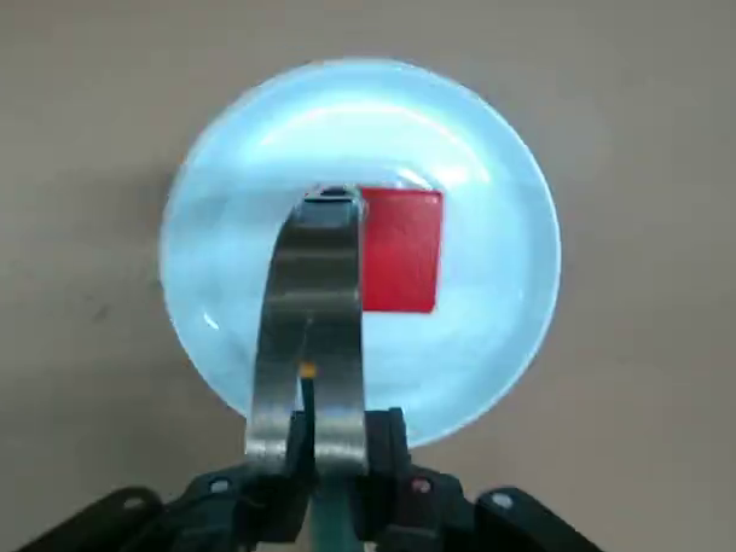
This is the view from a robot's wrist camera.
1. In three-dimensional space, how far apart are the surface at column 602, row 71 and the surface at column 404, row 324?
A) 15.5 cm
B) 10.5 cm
A)
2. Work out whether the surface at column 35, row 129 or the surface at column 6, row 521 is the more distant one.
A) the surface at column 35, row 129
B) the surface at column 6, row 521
B)
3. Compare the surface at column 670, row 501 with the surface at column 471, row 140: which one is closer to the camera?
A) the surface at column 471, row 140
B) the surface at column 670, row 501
A)
